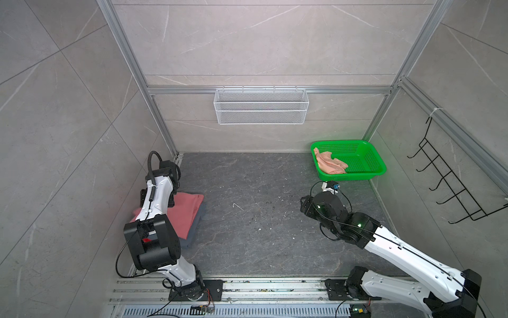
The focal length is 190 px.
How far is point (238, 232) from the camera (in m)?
0.904
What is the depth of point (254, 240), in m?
0.879
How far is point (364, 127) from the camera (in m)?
1.115
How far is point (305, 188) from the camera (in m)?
1.058
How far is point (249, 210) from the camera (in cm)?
97.3
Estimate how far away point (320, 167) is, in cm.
103.7
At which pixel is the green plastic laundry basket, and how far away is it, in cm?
(336, 160), 115.4 cm
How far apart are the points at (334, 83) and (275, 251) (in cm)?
83.4
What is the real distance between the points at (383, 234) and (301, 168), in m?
0.690
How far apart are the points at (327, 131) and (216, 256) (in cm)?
90.7
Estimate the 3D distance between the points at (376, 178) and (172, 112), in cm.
121.0
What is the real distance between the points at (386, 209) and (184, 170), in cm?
115.4
